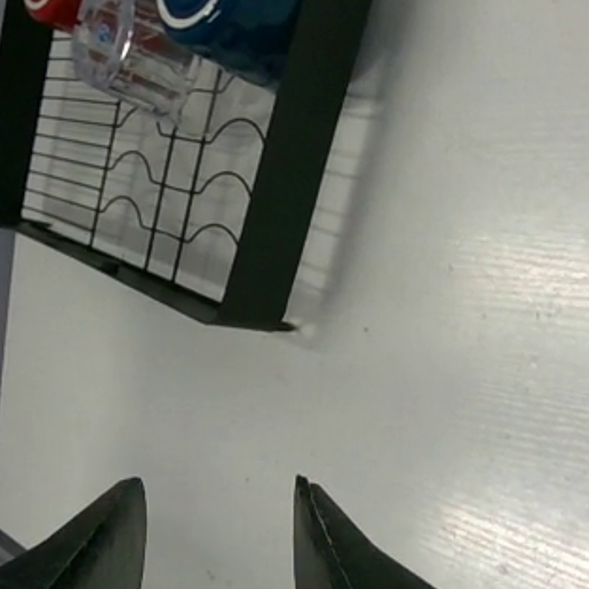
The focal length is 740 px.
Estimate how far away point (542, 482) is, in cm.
36.0
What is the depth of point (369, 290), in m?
0.441
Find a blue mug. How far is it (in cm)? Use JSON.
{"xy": [230, 10], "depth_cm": 37.7}
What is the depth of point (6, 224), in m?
0.679
